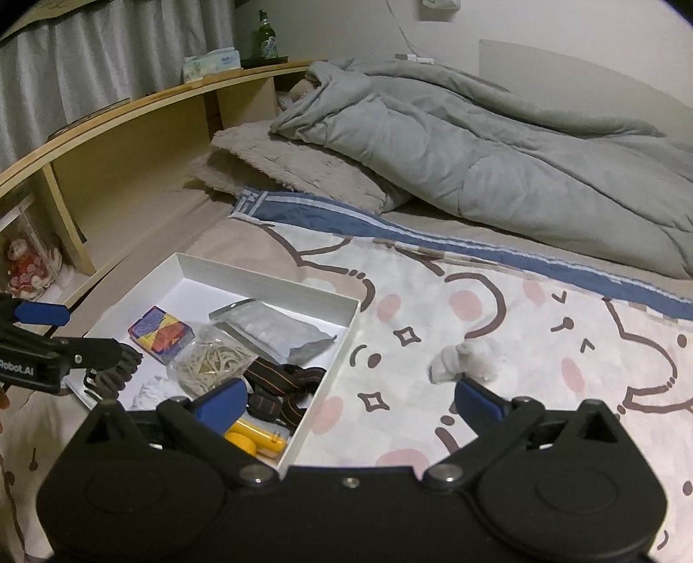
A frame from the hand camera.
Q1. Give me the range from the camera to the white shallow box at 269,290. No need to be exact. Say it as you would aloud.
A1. forty-four centimetres

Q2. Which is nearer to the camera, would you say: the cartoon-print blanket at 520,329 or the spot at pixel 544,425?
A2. the spot at pixel 544,425

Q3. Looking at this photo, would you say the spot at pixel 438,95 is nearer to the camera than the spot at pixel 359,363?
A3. no

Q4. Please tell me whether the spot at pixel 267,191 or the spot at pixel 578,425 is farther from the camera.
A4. the spot at pixel 267,191

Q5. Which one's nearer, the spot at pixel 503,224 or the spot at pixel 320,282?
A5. the spot at pixel 320,282

